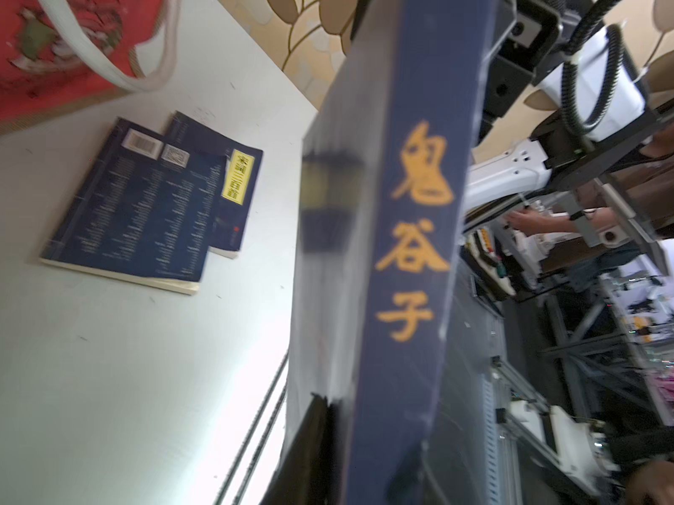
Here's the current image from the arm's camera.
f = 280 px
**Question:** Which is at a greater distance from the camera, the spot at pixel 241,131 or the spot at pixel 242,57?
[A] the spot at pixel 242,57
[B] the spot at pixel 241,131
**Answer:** [A] the spot at pixel 242,57

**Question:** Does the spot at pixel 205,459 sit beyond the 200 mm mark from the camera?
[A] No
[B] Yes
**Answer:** [B] Yes

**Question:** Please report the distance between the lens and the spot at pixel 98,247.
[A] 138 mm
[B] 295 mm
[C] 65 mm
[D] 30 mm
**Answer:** [B] 295 mm

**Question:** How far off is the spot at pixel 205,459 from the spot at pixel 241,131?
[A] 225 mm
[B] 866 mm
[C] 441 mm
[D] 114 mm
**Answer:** [C] 441 mm

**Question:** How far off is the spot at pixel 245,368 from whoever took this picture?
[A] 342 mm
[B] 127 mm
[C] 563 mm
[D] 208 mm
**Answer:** [A] 342 mm

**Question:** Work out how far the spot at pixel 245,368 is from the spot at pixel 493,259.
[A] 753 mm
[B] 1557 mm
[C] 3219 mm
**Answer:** [A] 753 mm

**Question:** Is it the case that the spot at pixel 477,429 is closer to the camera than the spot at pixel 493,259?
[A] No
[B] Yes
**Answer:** [B] Yes

